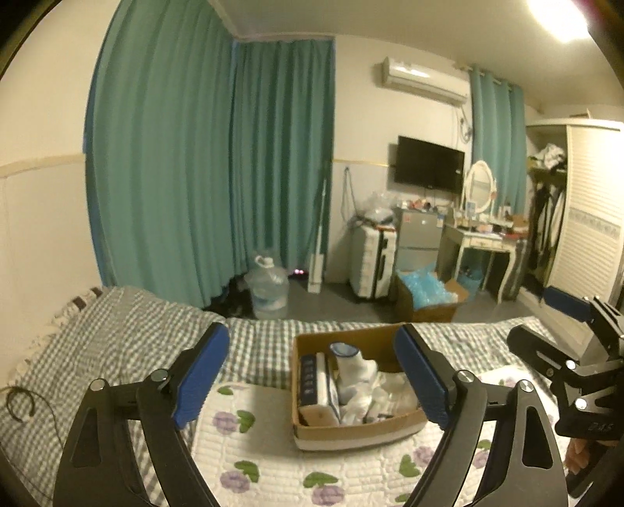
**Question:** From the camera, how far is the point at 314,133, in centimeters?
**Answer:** Depth: 192.1 centimeters.

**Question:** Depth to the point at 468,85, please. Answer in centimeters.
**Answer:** I'd estimate 145.1 centimeters.

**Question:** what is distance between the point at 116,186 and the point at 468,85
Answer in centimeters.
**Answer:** Roughly 278.1 centimeters.

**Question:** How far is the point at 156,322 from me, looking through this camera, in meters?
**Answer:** About 0.536 meters from the camera.

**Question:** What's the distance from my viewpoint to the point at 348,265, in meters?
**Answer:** The camera is 2.257 meters from the point at 348,265.

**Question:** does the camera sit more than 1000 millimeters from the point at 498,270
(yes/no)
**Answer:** Yes

